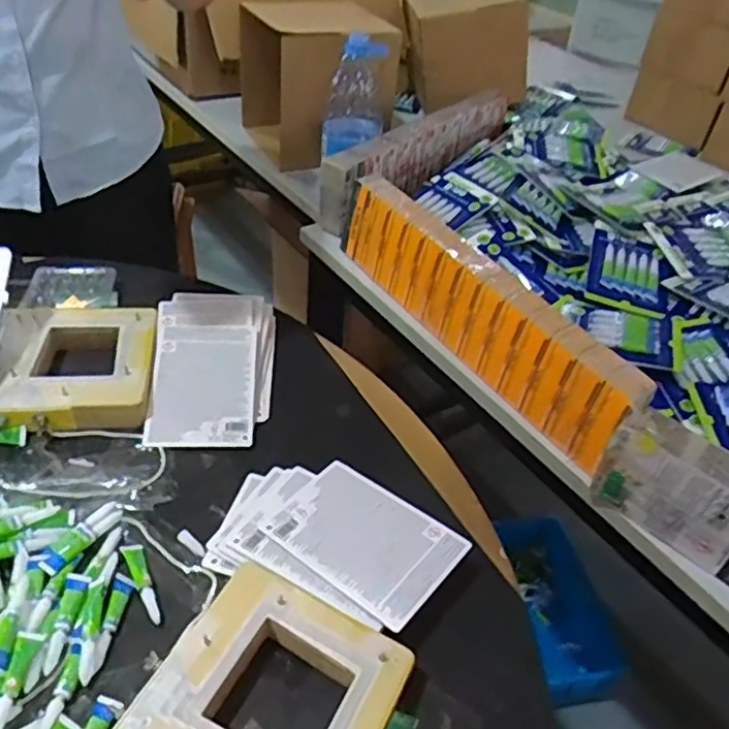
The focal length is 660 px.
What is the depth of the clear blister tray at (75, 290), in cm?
86.2
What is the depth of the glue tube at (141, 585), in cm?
59.2
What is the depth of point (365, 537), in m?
0.62
